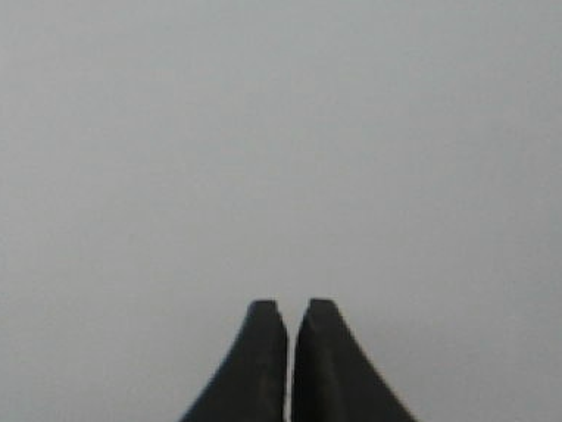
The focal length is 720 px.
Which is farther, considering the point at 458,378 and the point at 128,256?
the point at 128,256

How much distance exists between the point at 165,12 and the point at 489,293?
162mm

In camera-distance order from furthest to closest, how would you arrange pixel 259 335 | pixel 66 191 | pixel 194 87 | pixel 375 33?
pixel 66 191
pixel 194 87
pixel 375 33
pixel 259 335

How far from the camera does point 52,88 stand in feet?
0.984

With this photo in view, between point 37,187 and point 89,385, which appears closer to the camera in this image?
point 37,187

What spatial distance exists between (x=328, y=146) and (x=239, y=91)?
0.041m

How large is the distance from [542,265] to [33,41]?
0.710 feet

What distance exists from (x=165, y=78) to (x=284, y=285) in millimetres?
97

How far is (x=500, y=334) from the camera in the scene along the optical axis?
0.915ft

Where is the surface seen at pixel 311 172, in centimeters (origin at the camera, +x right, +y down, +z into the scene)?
(1.2, -1.5, 28.0)

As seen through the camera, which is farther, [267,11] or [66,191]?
[66,191]

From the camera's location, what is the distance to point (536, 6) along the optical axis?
23.4 cm

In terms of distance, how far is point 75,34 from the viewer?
28.7cm

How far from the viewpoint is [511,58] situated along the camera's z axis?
24.3cm

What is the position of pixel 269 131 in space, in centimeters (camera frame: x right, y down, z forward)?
(-0.4, -3.1, 27.9)

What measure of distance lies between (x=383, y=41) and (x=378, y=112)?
1.03 inches

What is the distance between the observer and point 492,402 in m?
0.291

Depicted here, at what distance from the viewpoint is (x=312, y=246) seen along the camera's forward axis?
0.954 ft

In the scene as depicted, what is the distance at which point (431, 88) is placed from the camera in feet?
0.837

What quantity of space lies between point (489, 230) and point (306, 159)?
0.072 meters

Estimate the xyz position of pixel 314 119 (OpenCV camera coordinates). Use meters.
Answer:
(0.013, -0.035, 0.272)

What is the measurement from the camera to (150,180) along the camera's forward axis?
0.991ft

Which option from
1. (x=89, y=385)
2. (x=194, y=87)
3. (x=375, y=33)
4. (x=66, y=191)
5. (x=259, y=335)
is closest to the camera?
(x=259, y=335)
